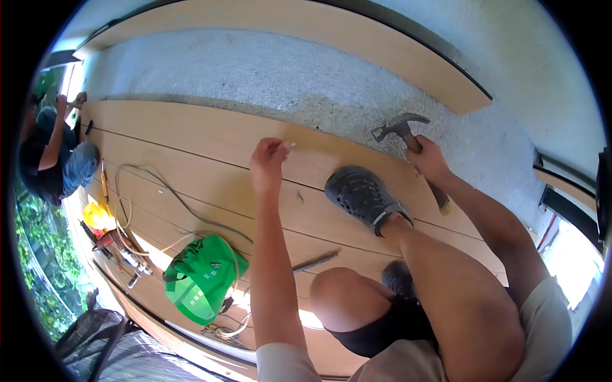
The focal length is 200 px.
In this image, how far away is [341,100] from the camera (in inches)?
18.25

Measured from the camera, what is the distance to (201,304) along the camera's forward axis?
550 millimetres

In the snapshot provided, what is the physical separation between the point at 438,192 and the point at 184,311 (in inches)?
33.38

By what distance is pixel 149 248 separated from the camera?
69.7cm

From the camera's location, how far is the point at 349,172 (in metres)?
0.474

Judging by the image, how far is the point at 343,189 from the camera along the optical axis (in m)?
0.471

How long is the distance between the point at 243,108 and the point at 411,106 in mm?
463

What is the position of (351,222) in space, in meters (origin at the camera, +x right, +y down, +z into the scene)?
(0.114, 0.078, 0.575)

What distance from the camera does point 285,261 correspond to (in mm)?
360

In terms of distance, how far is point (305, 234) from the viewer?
56.8 centimetres

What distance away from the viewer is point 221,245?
57.7 cm

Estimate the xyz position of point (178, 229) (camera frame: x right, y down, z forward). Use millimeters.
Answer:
(-528, 131, 631)

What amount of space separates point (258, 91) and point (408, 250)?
529 mm

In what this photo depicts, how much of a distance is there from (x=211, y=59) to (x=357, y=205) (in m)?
0.598

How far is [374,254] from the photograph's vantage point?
0.613 m

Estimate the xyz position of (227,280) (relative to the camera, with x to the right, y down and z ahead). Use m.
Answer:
(-0.247, 0.243, 0.491)

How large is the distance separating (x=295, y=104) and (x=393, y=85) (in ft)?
0.901

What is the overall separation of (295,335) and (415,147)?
474 mm
